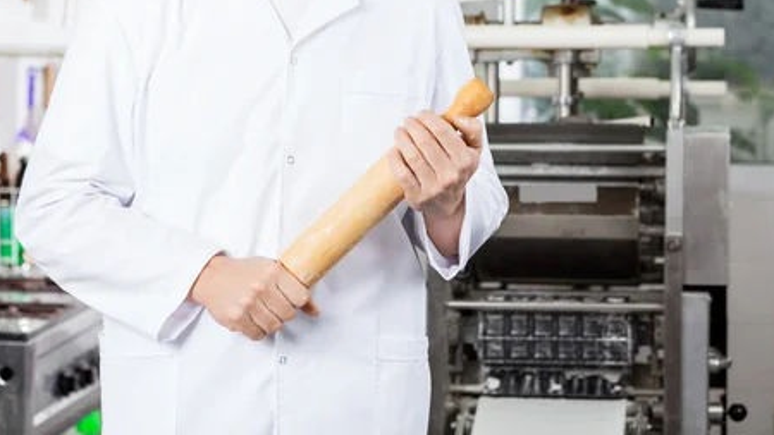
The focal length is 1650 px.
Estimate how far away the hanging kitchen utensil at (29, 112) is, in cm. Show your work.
Endpoints: (37, 68), (23, 159)
True size ≈ 23.9 cm
Size in pixels = √((37 − 23)² + (159 − 68)²) = 92 px
Distance from the camera = focal length × true size / size in pixels = 1650 × 23.9 / 92 = 428.6 cm
